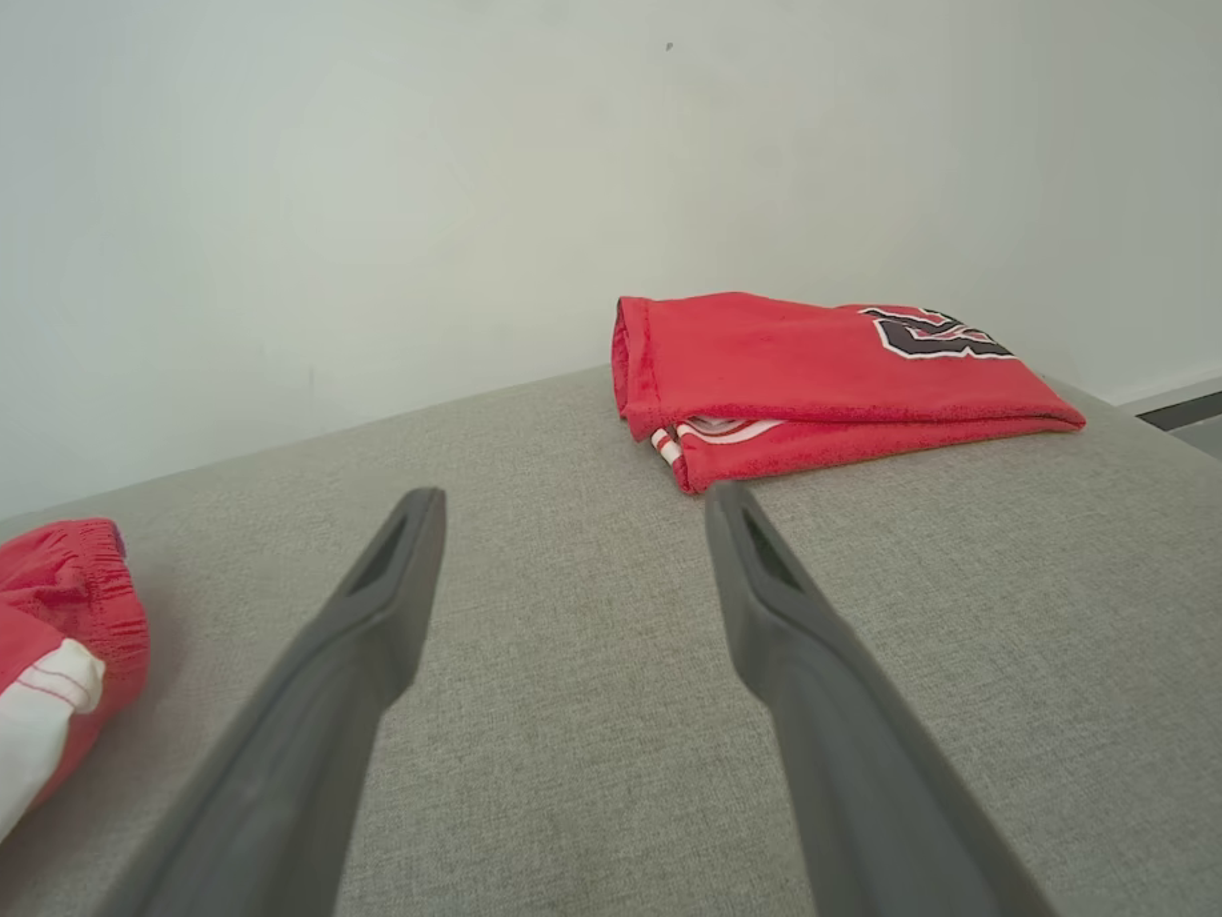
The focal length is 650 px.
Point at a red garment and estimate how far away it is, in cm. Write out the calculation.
Pixel: (766, 385)
Endpoints: (616, 397), (1038, 379)
Span in the image = sqrt((1038 - 616)^2 + (397 - 379)^2) = 422 px
Real span ≈ 21.6 cm
Depth = focal length * real span / span in the image = 650 * 21.6 / 422 = 33.3 cm
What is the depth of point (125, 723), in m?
0.24
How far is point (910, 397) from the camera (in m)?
0.32
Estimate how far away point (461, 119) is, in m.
0.54
